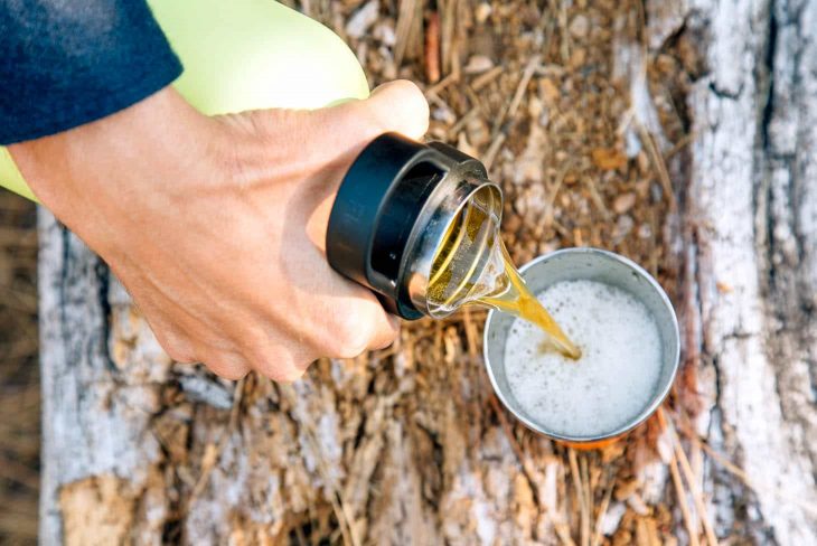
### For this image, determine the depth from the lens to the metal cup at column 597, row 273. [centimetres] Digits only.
56.6

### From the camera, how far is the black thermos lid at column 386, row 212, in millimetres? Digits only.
387

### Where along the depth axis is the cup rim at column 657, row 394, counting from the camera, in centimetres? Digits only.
52.5

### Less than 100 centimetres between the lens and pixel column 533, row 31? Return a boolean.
True

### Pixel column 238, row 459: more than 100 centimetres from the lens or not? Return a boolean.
False

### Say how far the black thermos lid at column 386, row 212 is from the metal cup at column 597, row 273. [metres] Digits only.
0.207

